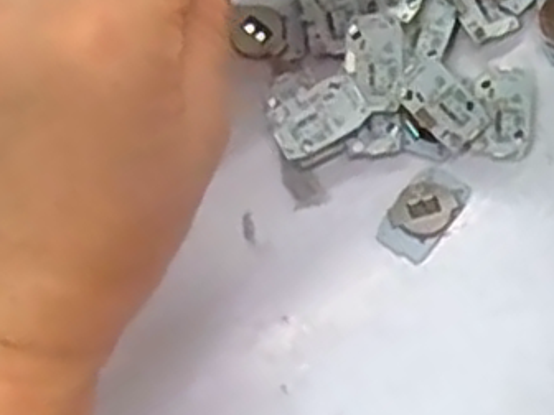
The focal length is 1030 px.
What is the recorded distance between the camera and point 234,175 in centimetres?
32.8

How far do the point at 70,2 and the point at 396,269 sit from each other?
0.483 feet

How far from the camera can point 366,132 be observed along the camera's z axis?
0.325 metres

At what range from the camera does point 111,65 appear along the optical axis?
210 millimetres

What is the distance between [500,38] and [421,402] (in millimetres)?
119

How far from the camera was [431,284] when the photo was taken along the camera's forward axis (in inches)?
12.54

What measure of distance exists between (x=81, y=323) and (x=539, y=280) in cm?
15.1

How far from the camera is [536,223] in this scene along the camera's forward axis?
0.322 m

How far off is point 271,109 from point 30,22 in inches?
5.09

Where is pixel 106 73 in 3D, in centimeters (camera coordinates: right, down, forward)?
(-3.4, -2.7, 21.0)

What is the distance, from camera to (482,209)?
322 millimetres

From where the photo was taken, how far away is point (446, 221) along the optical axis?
1.039 feet

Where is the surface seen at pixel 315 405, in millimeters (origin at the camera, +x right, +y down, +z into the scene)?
(12, 60, 312)

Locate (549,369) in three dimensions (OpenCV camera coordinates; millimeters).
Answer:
(83, 50, 311)

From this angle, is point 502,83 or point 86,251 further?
point 502,83

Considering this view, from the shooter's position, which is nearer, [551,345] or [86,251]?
[86,251]

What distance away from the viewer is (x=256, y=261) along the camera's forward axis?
32.4cm

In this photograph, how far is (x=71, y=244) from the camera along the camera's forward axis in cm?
22.4

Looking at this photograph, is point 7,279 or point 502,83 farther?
point 502,83

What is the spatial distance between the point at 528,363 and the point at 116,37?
170 millimetres

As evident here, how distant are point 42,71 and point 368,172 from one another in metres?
0.139
